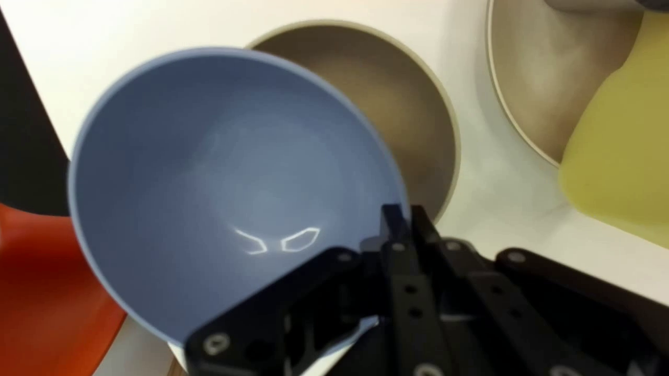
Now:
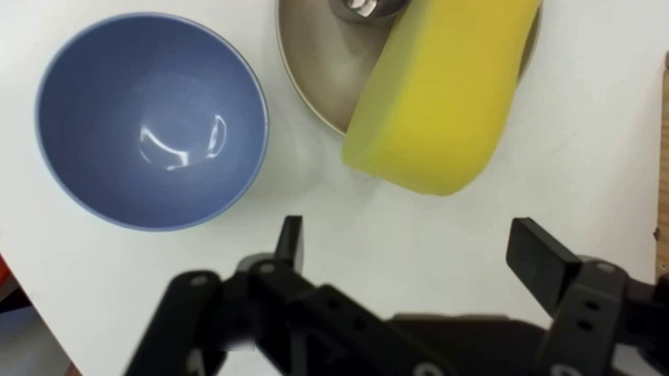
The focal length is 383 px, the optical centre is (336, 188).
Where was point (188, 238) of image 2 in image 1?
hidden
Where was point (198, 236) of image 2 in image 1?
hidden
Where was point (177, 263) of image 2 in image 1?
hidden
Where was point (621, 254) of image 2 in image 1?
out of view
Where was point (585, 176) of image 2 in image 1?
out of view
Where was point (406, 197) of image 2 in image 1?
[599, 231]
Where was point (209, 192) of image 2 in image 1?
hidden
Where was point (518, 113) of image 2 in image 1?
out of view
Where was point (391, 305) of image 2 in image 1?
hidden
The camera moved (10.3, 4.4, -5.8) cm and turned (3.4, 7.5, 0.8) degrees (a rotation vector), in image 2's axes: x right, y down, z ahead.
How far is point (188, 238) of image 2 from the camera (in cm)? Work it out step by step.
Same point in image 1: hidden, so can't triangulate
Depth ≈ 38.6 cm
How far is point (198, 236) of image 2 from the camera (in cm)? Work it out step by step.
Same point in image 1: hidden, so can't triangulate
Depth ≈ 38.7 cm
